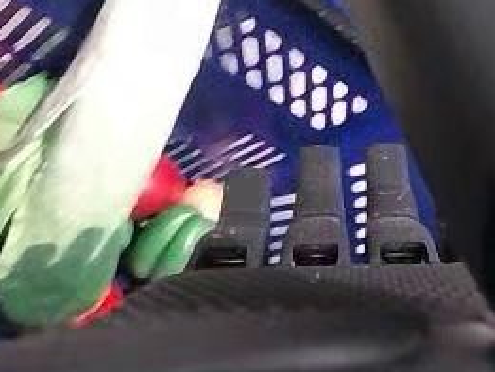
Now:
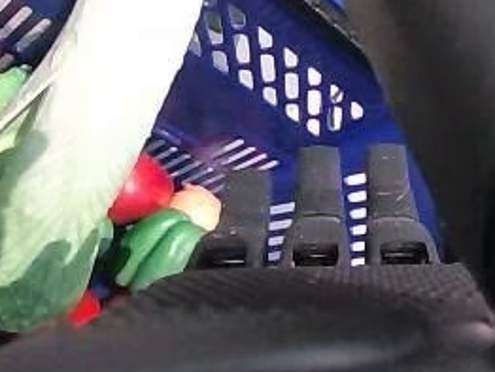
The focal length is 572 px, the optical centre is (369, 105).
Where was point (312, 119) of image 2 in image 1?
[317, 115]
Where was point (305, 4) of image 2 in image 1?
[309, 9]
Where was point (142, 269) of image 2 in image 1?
[160, 262]
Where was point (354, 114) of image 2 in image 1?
[357, 108]
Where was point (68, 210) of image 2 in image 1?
[95, 212]
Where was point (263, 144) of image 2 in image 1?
[270, 138]
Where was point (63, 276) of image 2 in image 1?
[91, 272]
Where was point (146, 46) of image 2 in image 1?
[167, 57]
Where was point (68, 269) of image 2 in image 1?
[95, 265]
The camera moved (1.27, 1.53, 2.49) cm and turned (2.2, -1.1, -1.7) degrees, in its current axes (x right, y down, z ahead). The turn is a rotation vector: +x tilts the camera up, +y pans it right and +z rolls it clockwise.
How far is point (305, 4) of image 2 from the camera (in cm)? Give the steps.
Match in image 1: (309, 9)
Lens distortion: small
Corrected for the turn = (309, 9) rotated by (-2.2, 1.1, 1.7) degrees = (323, 30)
Shift in y = 30 - 4 = 26 px
Pixels from centre = 30 - 105 = -75 px
Depth = (focal length · move down - pixels from centre · move ahead) / shift = (572 · 1.53 - (-75) · 2.49) / 26 = (875.16 - (-186.75)) / 26 = 1061.91 / 26 = 40.8 cm
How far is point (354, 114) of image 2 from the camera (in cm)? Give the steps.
Match in image 1: (357, 108)
Lens distortion: small
Corrected for the turn = (357, 108) rotated by (-2.2, 1.1, 1.7) degrees = (368, 130)
Shift in y = 130 - 114 = 16 px
Pixels from centre = 130 - 105 = 25 px
Depth = (focal length · move down - pixels from centre · move ahead) / shift = (572 · 1.53 - 25 · 2.49) / 16 = (875.16 - 62.25) / 16 = 812.91 / 16 = 50.8 cm
